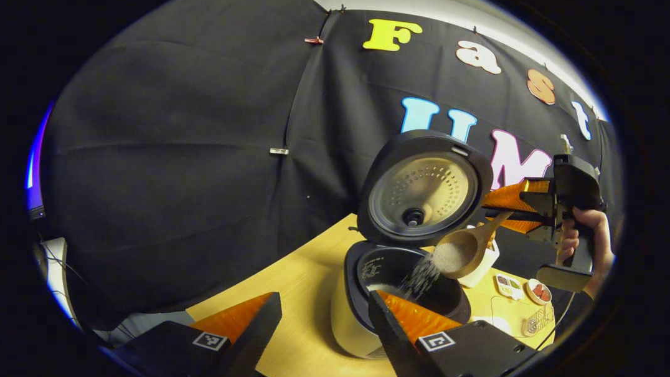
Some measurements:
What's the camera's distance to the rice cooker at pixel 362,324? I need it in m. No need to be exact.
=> 0.20
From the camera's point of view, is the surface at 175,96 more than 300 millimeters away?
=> yes
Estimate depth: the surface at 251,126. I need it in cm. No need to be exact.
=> 75
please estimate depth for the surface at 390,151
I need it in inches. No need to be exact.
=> 11
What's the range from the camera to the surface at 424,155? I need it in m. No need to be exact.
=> 0.28
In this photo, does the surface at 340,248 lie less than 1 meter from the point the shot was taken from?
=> yes
